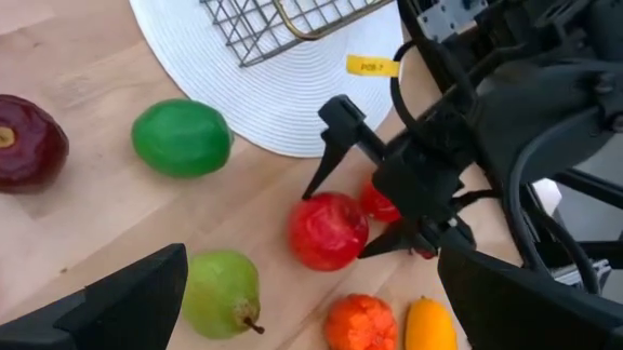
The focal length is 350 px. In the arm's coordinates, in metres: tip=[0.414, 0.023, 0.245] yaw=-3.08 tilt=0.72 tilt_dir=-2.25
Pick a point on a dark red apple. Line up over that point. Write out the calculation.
Dark red apple: at (328, 223)
Where the gripper would land: (153, 255)
Error right in the image ≈ 0.142 m
Error up in the image ≈ 0.030 m
Image right, in the arm's axes = (cos(yaw), sin(yaw)) = (cos(-3.08), sin(-3.08)) = (-0.998, -0.062)
Image up, in the arm's axes = (-sin(yaw), cos(yaw)) = (0.062, -0.998)
Move = error right × image right + error up × image up = 0.142 × (-0.998, -0.062) + 0.030 × (0.062, -0.998) = (-0.140, -0.039) m
Goal = tip + move = (0.414, 0.023) + (-0.140, -0.039) = (0.274, -0.016) m
Length of the move = √((-0.140)² + (-0.039)²) = 0.145 m
Lined up before moving (within 0.02 m)? 0.145 ≥ 0.02, so no
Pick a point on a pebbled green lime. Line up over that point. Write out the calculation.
Pebbled green lime: at (182, 133)
Where the gripper would land: (153, 255)
Error right in the image ≈ 0.005 m
Error up in the image ≈ 0.099 m
Image right, in the arm's axes = (cos(yaw), sin(yaw)) = (cos(-3.08), sin(-3.08)) = (-0.998, -0.062)
Image up, in the arm's axes = (-sin(yaw), cos(yaw)) = (0.062, -0.998)
Move = error right × image right + error up × image up = 0.005 × (-0.998, -0.062) + 0.099 × (0.062, -0.998) = (0.001, -0.099) m
Goal = tip + move = (0.414, 0.023) + (0.001, -0.099) = (0.415, -0.076) m
Length of the move = √(0.001² + (-0.099)²) = 0.099 m
Lined up before moving (within 0.02 m)? 0.099 ≥ 0.02, so no
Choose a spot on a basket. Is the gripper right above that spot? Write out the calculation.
Basket: at (266, 26)
Where the gripper would land: (153, 255)
Error right in the image ≈ 0.104 m
Error up in the image ≈ 0.254 m
Image right, in the arm's axes = (cos(yaw), sin(yaw)) = (cos(-3.08), sin(-3.08)) = (-0.998, -0.062)
Image up, in the arm's axes = (-sin(yaw), cos(yaw)) = (0.062, -0.998)
Move = error right × image right + error up × image up = 0.104 × (-0.998, -0.062) + 0.254 × (0.062, -0.998) = (-0.088, -0.260) m
Goal = tip + move = (0.414, 0.023) + (-0.088, -0.260) = (0.326, -0.237) m
Length of the move = √((-0.088)² + (-0.260)²) = 0.274 m
Lined up (within 0.02 m)? 0.274 ≥ 0.02, so no
